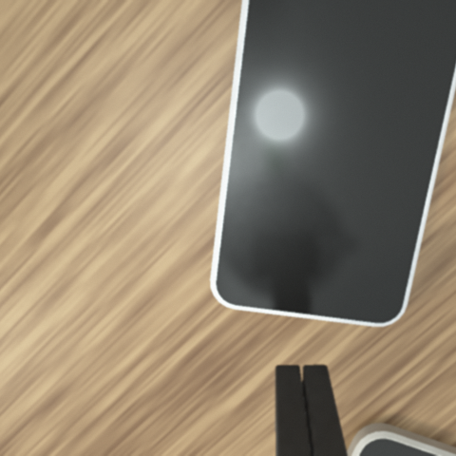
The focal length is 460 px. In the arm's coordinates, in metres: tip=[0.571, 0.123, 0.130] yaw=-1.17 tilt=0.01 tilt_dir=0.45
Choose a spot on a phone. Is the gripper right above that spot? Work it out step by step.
Phone: pixel (333, 154)
Spot straight below the gripper: (294, 335)
Gap right in the image ≈ 0.012 m
Gap up in the image ≈ 0.069 m
Image right, in the arm's axes = (cos(yaw), sin(yaw)) = (cos(-1.17), sin(-1.17)) = (0.390, -0.921)
Image up, in the arm's axes = (-sin(yaw), cos(yaw)) = (0.921, 0.390)
Move = gap right × image right + gap up × image up = 0.012 × (0.390, -0.921) + 0.069 × (0.921, 0.390) = (0.068, 0.016) m
Target = tip + move = (0.571, 0.123) + (0.068, 0.016) = (0.639, 0.139) m
Length of the move = √(0.068² + 0.016²) = 0.070 m
Lined up (within 0.02 m)? 0.070 ≥ 0.02, so no
